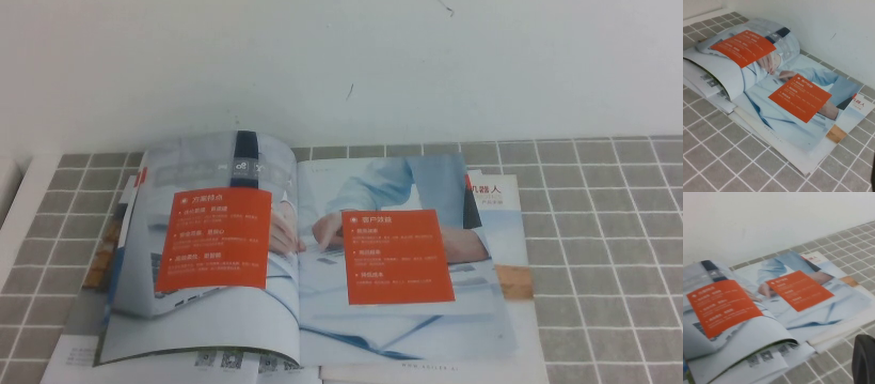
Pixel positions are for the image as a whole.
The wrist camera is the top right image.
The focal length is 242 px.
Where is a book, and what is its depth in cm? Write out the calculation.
Location: (799, 96)
Opposite edges: (711, 38), (843, 137)
Size in the image = sqrt((843 - 711)^2 + (137 - 38)^2) = 165 px
Real size: about 40.2 cm
Distance from the camera = focal length * real size / size in the image = 242 * 40.2 / 165 = 59.0 cm
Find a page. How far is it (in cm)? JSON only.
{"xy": [744, 48], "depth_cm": 59.0}
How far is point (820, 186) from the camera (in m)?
0.42
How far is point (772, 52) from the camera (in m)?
0.62
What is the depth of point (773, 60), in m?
0.62
